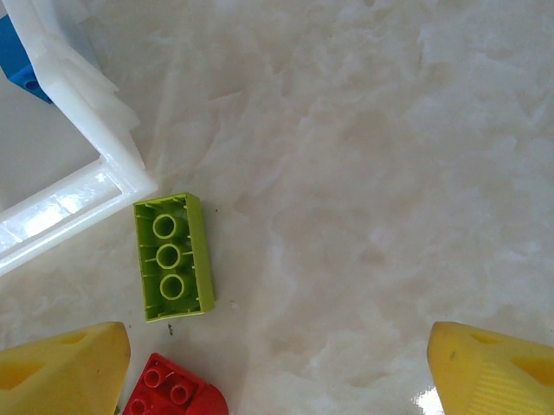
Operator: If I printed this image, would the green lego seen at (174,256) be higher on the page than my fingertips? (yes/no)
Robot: Yes.
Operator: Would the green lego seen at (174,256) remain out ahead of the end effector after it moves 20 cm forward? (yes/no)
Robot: No.
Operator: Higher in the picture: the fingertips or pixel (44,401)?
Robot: The fingertips.
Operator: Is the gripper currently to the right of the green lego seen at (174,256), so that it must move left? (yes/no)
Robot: Yes.
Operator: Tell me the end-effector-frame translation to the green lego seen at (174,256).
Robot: 5.7 cm to the left, 3.1 cm down, 8.9 cm forward.
